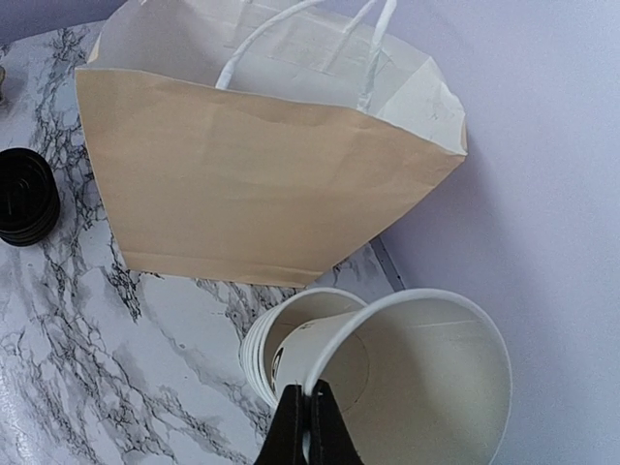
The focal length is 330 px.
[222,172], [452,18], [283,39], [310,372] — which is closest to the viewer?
[310,372]

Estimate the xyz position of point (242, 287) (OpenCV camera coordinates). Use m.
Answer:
(-0.068, 0.066, 0.376)

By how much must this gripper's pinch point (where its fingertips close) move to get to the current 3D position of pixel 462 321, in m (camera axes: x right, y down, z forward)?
(0.058, -0.018, 0.017)

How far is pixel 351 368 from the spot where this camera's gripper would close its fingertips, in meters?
0.087

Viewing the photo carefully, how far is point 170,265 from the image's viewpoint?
319 millimetres

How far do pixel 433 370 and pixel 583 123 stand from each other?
0.261 metres

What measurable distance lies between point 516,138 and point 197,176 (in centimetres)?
29.5

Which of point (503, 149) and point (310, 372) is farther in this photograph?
point (503, 149)

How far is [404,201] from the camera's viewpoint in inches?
8.59

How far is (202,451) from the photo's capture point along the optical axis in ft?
0.928

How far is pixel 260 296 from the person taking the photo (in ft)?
1.243

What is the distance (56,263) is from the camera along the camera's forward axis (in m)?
0.303

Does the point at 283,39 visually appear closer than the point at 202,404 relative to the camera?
Yes

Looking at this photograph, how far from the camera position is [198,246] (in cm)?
27.0

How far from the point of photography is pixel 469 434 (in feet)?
0.354

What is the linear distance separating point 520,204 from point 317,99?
9.00 inches

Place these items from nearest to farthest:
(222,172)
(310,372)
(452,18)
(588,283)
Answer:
(310,372)
(222,172)
(588,283)
(452,18)

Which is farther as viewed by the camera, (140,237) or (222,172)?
(140,237)

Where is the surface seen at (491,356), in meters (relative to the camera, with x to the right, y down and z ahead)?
(0.073, 0.049, 0.108)

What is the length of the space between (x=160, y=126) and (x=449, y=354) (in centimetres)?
16.5

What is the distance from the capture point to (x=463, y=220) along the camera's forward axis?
0.357 metres

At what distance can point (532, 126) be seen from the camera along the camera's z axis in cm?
25.8

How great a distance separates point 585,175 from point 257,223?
11.55 inches

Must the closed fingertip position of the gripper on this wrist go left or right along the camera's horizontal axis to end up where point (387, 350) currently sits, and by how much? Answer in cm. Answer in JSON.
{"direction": "right", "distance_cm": 4.2}

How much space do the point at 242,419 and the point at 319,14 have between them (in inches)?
14.77

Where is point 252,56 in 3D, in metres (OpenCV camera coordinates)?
(-0.037, -0.127, 0.222)

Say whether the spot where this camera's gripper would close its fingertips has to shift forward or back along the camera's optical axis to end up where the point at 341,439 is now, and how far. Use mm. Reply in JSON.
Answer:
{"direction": "back", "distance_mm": 29}
